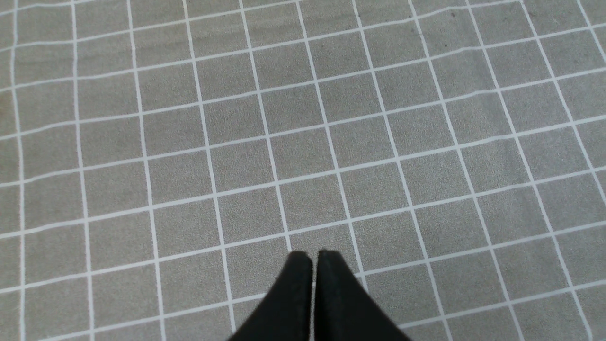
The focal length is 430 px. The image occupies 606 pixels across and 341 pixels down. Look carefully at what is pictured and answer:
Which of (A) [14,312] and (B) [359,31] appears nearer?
(A) [14,312]

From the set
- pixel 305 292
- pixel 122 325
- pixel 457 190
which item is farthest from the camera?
pixel 457 190

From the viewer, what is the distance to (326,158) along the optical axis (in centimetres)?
33.3

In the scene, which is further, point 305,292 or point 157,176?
point 157,176

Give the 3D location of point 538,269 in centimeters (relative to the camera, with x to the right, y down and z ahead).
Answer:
(16.8, 6.7, 30.8)

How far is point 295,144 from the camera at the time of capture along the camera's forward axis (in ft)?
1.10

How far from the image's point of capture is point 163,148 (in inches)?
13.21

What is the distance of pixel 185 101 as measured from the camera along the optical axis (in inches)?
13.68

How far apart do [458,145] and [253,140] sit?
0.16 m

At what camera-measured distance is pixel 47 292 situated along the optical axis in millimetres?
303

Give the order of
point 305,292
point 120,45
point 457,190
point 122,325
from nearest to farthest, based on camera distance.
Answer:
1. point 305,292
2. point 122,325
3. point 457,190
4. point 120,45

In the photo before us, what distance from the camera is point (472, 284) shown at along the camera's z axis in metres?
0.30

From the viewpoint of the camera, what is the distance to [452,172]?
330 millimetres

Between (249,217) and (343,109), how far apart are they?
0.376ft

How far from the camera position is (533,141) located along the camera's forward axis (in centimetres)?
33.7

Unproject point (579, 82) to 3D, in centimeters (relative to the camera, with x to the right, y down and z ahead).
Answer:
(22.5, -7.7, 35.2)

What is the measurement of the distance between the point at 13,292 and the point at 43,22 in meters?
0.23

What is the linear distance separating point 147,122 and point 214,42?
0.09 metres

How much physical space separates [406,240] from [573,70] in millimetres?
204

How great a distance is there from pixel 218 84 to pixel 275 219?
4.85 inches

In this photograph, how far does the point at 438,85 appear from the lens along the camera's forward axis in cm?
35.3

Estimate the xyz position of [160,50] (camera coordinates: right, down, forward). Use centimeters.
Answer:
(-12.1, -10.6, 36.1)

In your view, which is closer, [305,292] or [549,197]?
[305,292]
